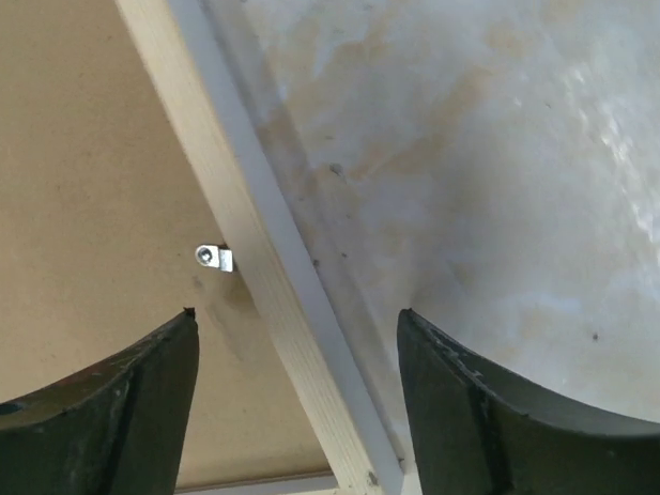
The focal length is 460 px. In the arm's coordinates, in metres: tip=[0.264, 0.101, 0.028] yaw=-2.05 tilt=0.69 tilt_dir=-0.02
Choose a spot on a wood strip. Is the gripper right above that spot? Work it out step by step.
Wood strip: pixel (169, 29)
Spot straight below the gripper: (298, 320)
Offset right in the image: about -0.038 m
Offset up in the image: about 0.088 m
Image right, in the arm's axes = (cos(yaw), sin(yaw)) = (cos(-2.05), sin(-2.05)) = (-0.461, -0.887)
Image up, in the arm's axes = (-sin(yaw), cos(yaw)) = (0.887, -0.461)
Move = offset right * image right + offset up * image up = -0.038 * (-0.461, -0.887) + 0.088 * (0.887, -0.461) = (0.096, -0.007) m
New position = tip + move = (0.264, 0.101) + (0.096, -0.007) = (0.360, 0.094) m
Length of the move = sqrt(0.096^2 + (-0.007)^2) = 0.096 m
Lined up (within 0.02 m)? 0.096 >= 0.02, so no
